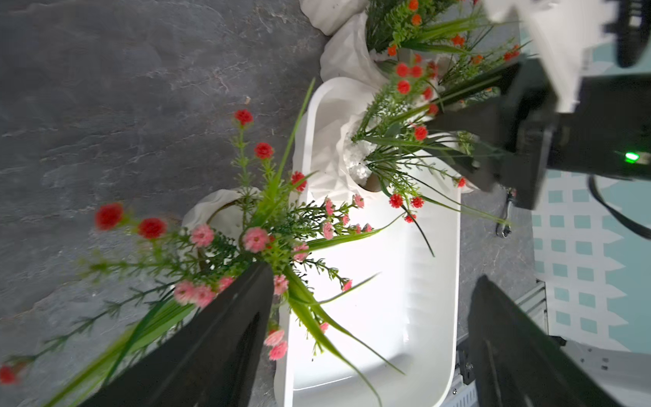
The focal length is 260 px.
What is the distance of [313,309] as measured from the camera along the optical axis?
17.5 cm

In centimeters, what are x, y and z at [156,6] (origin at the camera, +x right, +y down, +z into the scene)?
(-16.4, -17.8, 25.4)

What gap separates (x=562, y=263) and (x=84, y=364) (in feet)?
2.890

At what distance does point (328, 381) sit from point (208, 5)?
41.0 centimetres

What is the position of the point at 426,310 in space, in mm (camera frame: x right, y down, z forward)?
(148, 146, 370)

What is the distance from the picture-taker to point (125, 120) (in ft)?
0.761

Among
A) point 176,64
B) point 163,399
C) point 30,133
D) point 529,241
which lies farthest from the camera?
point 529,241

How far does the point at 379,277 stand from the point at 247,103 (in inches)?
10.86

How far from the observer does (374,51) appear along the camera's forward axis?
265 millimetres

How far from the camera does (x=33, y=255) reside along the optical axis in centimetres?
18.8

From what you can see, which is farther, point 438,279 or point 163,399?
point 438,279

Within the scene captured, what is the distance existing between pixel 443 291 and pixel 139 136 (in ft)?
1.290

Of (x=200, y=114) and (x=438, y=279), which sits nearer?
(x=200, y=114)

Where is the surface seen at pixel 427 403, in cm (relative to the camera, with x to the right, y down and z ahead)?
(13.3, 24.2, 32.7)

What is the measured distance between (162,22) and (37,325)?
0.847 feet

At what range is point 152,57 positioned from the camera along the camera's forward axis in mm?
249

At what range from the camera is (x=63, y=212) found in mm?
200

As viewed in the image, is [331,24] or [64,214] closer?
[64,214]

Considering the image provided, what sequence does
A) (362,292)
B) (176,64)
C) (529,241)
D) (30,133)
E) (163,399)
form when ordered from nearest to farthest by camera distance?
(163,399)
(30,133)
(176,64)
(362,292)
(529,241)

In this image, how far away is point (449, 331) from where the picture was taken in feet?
1.132

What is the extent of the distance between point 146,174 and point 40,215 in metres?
0.070

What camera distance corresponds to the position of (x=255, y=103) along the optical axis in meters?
0.285

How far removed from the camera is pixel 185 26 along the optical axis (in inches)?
10.42
